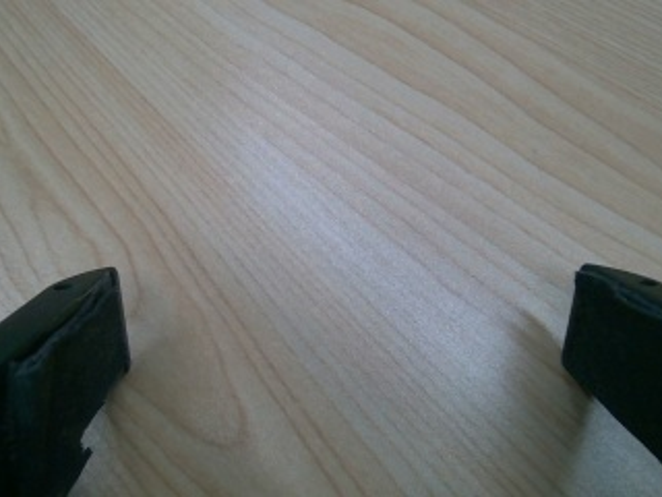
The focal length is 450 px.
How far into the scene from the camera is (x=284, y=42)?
0.140m

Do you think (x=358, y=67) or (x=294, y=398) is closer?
(x=294, y=398)

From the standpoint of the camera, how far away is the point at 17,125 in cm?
12.0

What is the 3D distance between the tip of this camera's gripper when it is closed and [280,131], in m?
0.043

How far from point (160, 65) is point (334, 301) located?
0.298 feet

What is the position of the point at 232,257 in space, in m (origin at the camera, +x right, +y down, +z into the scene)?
(-0.023, 0.002, 0.105)

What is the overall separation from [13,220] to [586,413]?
137 millimetres

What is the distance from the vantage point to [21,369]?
0.052m

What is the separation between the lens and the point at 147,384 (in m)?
0.091

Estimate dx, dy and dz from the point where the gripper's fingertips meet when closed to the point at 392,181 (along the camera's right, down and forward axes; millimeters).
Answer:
(14, -24, 5)

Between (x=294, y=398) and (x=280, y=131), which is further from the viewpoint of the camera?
(x=280, y=131)

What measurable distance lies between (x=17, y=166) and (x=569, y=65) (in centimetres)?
16.2

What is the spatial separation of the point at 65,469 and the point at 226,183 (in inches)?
2.87

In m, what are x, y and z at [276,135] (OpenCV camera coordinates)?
(-0.015, -0.031, 0.123)

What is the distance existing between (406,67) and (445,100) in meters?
0.017

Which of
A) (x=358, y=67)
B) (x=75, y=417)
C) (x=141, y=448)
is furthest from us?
(x=358, y=67)

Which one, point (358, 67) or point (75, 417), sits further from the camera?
point (358, 67)

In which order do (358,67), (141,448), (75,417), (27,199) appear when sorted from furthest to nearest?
(358,67), (27,199), (141,448), (75,417)

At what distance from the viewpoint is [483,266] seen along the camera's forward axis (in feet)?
0.354

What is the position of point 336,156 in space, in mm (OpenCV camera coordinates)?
(1, -25, 121)

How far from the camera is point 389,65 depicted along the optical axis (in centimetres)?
13.7

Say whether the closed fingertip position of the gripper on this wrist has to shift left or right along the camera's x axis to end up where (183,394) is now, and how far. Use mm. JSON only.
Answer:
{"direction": "left", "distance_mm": 32}

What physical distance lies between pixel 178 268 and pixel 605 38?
14.8cm

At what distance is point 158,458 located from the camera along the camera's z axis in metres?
0.085

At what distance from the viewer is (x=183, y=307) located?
9.9 cm

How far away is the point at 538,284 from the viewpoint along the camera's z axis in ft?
0.349

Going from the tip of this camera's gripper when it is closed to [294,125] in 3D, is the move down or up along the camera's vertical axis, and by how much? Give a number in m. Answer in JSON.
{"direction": "up", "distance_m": 0.041}
